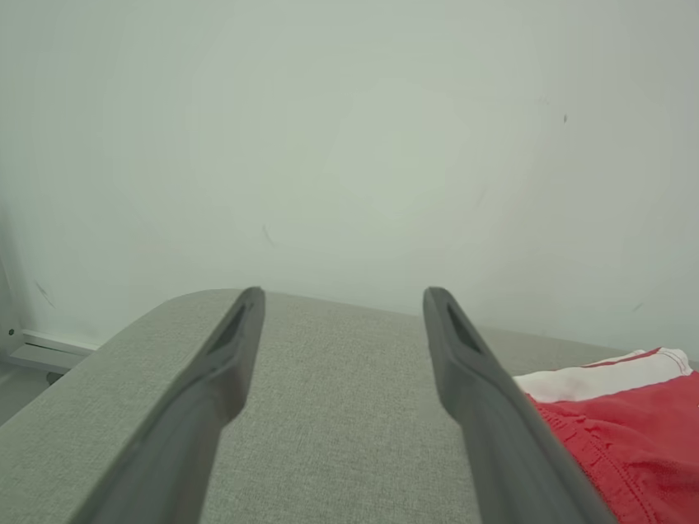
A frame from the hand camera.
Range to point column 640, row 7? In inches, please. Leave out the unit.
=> 18.7
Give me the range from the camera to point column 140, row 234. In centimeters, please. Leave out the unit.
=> 64.9
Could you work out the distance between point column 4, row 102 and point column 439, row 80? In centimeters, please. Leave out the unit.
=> 67.5
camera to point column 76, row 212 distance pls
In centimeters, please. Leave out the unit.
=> 65.4
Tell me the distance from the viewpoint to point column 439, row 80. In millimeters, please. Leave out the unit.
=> 527
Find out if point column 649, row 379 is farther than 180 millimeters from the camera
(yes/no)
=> Yes
